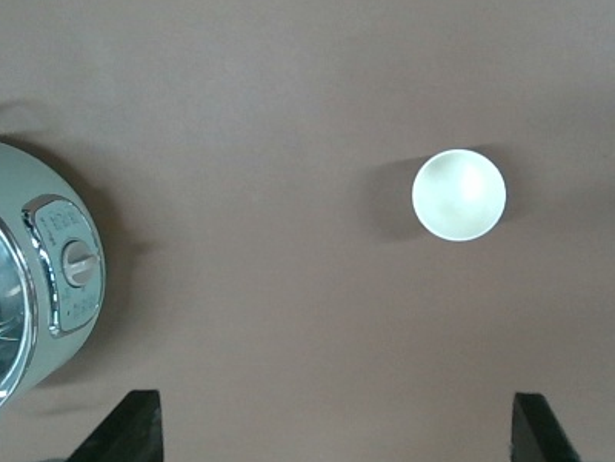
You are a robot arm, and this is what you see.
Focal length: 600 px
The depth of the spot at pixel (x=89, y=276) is 0.553 m.
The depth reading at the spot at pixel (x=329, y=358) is 0.618 m.
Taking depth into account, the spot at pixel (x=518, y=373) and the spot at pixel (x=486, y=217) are 0.202 m apart.
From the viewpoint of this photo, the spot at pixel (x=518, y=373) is 0.596 m away.
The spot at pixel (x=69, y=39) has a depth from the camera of 0.581 m.
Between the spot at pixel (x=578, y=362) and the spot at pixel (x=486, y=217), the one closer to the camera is the spot at pixel (x=486, y=217).
